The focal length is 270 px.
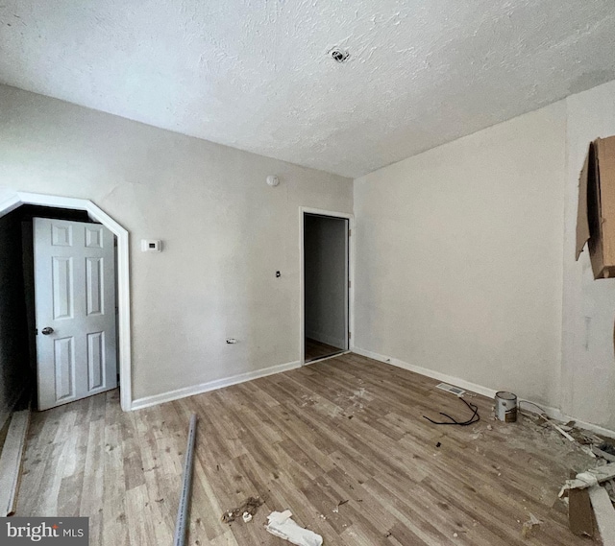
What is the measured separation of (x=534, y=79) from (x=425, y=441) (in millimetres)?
2905

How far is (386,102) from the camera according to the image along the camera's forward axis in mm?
2254

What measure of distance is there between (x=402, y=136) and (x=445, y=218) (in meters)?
1.05

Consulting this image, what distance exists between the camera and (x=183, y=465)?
1.86 m

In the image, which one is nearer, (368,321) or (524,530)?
(524,530)

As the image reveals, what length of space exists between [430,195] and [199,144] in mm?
2758

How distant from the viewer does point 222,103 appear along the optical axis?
2.29 meters

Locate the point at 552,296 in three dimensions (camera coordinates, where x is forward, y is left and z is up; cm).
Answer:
(239, -220, -21)

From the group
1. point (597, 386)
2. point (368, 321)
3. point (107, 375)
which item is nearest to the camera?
point (597, 386)

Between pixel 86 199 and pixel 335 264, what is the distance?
3346 mm

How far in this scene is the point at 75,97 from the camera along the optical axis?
2207 mm

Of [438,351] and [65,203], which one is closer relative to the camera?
[65,203]

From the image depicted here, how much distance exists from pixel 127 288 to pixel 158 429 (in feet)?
4.31

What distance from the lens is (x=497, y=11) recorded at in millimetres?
1461

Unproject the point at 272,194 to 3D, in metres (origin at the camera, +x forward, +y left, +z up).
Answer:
(3.46, 0.46, 1.03)

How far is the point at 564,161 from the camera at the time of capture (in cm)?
228

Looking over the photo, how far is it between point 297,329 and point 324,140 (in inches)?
95.5

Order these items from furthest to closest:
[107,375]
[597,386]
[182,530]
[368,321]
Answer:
[368,321]
[107,375]
[597,386]
[182,530]

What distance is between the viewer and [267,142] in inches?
119

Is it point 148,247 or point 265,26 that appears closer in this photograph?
point 265,26

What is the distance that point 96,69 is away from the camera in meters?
1.89

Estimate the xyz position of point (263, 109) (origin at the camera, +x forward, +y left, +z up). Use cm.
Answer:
(239, 39, 147)

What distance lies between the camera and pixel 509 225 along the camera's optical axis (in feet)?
8.61
